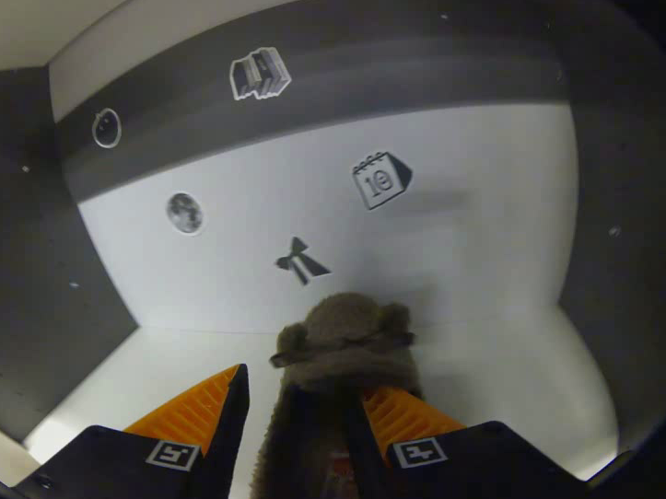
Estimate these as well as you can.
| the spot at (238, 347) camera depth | 0.26 m. |
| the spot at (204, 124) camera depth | 0.19 m. |
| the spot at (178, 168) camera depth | 0.20 m. |
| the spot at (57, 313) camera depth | 0.20 m. |
